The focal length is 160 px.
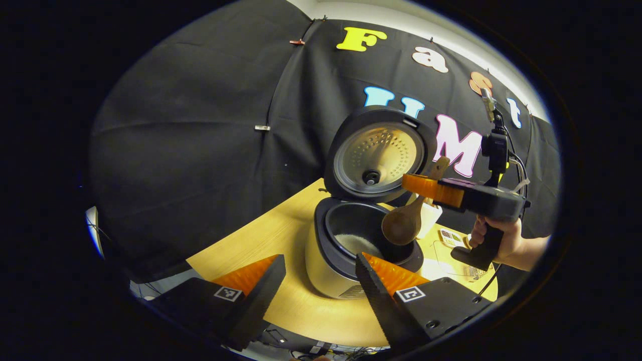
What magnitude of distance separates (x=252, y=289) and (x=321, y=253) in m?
0.16

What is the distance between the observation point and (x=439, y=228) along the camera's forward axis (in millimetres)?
636

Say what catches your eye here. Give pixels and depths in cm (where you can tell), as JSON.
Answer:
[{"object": "open cream rice cooker", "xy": [326, 260], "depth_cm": 21.2}, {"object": "brown wooden spoon", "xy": [404, 223]}]

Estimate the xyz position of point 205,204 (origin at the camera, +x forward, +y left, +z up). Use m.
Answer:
(0.635, 0.569, -0.117)

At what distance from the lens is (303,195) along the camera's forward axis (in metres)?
0.66

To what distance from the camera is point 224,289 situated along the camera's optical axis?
0.06m

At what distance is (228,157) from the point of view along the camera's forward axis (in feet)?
2.25

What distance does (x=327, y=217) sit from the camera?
11.49 inches

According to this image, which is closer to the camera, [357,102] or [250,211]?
[357,102]

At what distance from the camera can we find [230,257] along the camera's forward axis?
28.8 centimetres

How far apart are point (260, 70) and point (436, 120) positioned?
958 millimetres

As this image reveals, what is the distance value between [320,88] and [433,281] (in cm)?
95.4

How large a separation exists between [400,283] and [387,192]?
0.32 metres

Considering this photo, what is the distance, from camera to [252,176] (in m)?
0.90

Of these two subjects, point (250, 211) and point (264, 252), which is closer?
point (264, 252)

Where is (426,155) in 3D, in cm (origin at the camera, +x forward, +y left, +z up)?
(28.7, -22.8, 6.9)

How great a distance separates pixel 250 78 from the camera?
22.09 inches

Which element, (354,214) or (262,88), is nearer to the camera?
(354,214)
